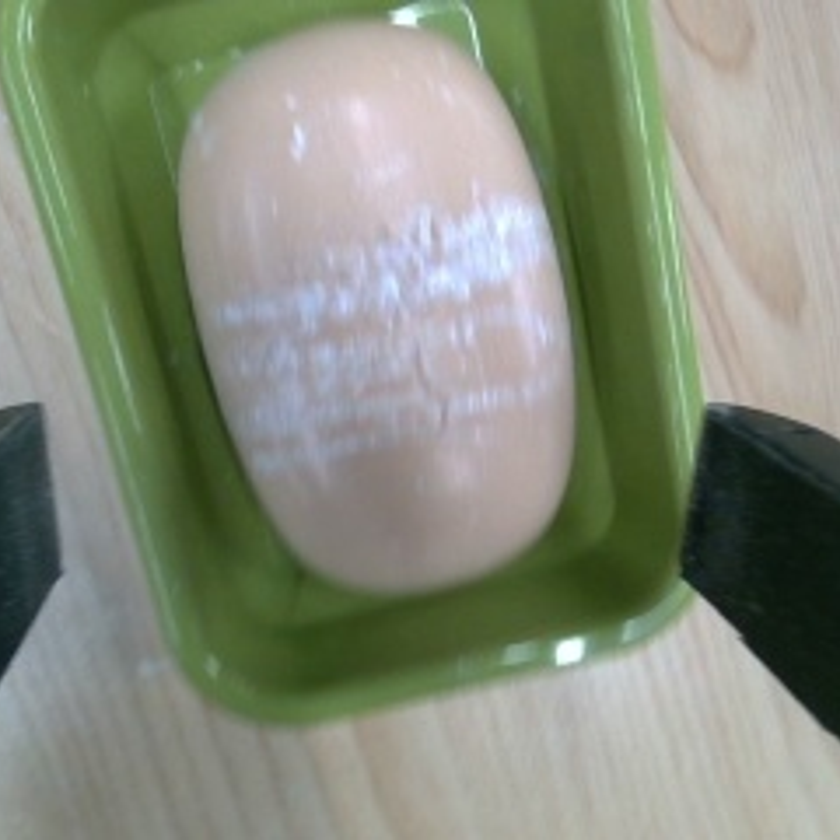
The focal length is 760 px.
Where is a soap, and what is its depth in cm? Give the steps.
Location: (376, 295)
Opposite edges: (206, 347), (557, 265)
Size in the image = √((557 - 206)² + (347 - 265)²) = 360 px
Physical size ≈ 5.3 cm
Distance = focal length × physical size / size in the image = 760 × 5.3 / 360 = 11.2 cm
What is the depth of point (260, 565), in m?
0.13
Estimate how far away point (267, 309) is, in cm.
10.9
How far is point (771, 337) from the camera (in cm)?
15.0
